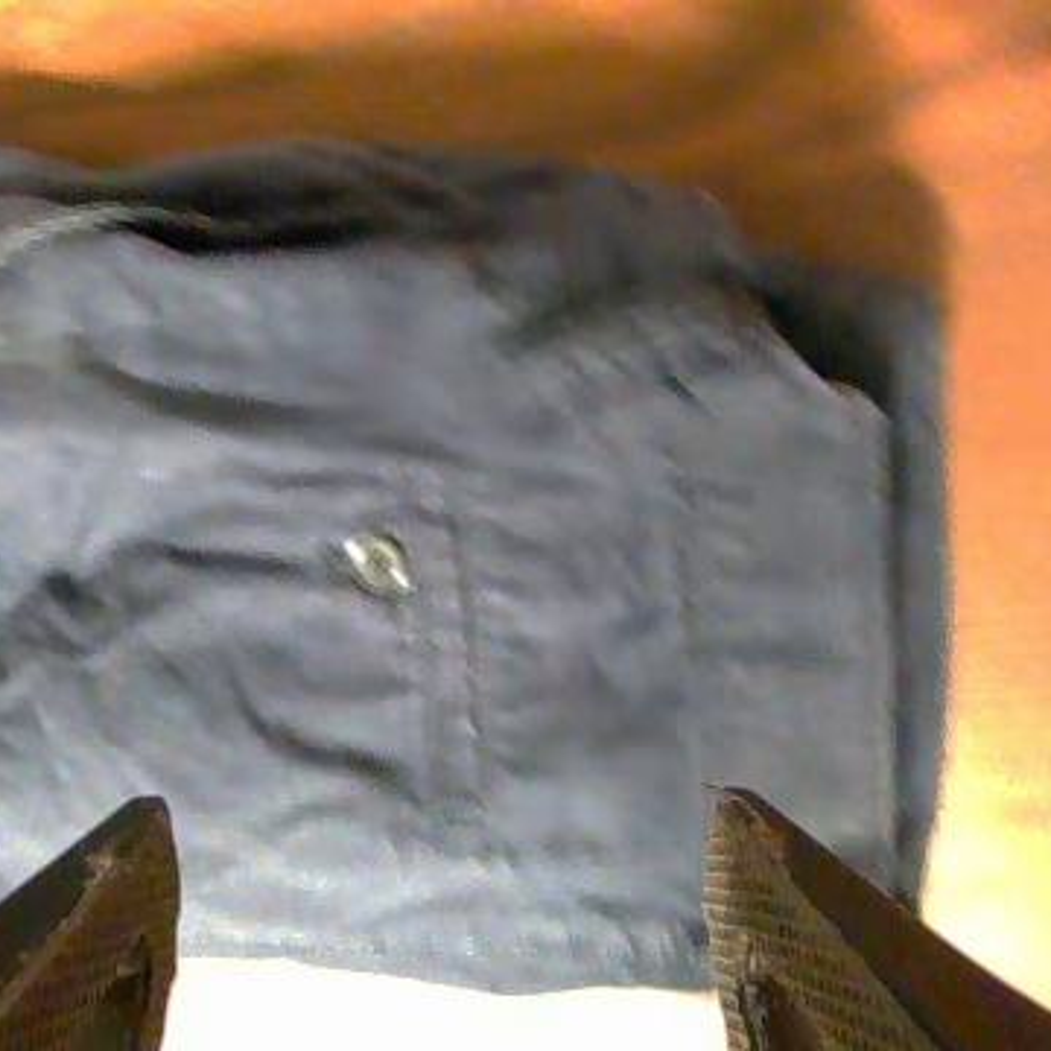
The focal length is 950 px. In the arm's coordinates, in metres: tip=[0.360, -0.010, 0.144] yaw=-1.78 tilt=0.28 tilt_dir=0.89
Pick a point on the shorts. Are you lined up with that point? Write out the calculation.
Shorts: pixel (240, 526)
Going straight down, the gripper lands at: (584, 500)
Gap right in the picture ≈ -0.091 m
Gap up in the picture ≈ -0.015 m
Picture right, in the arm's axes = (cos(yaw), sin(yaw)) = (cos(-1.78), sin(-1.78)) = (-0.208, -0.978)
Picture up, in the arm's axes = (-sin(yaw), cos(yaw)) = (0.978, -0.208)
Move = gap right × picture right + gap up × picture up = -0.091 × (-0.208, -0.978) + (-0.015) × (0.978, -0.208) = (0.004, 0.092) m
Goal = tip + move = (0.360, -0.010) + (0.004, 0.092) = (0.364, 0.082) m
Distance to move = √(0.004² + 0.092²) = 0.092 m
Lined up (within 0.02 m)? 0.092 ≥ 0.02, so no
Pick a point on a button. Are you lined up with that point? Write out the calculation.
Button: pixel (375, 561)
Going straight down, the gripper lands at: (584, 500)
Gap right in the picture ≈ -0.052 m
Gap up in the picture ≈ -0.020 m
Picture right, in the arm's axes = (cos(yaw), sin(yaw)) = (cos(-1.78), sin(-1.78)) = (-0.208, -0.978)
Picture up, in the arm's axes = (-sin(yaw), cos(yaw)) = (0.978, -0.208)
Move = gap right × picture right + gap up × picture up = -0.052 × (-0.208, -0.978) + (-0.020) × (0.978, -0.208) = (-0.009, 0.055) m
Goal = tip + move = (0.360, -0.010) + (-0.009, 0.055) = (0.351, 0.045) m
Distance to move = √((-0.009)² + 0.055²) = 0.056 m
Lined up (within 0.02 m)? 0.056 ≥ 0.02, so no
